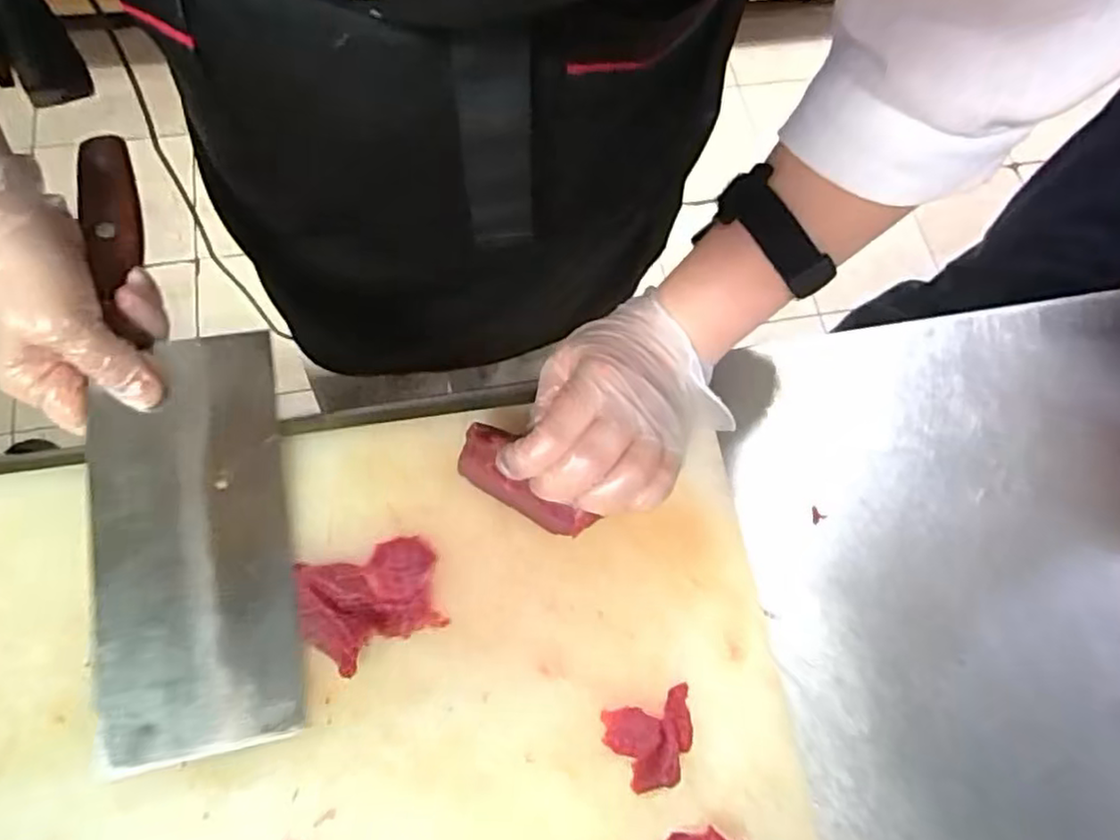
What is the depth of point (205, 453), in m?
0.332
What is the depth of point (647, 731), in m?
0.319
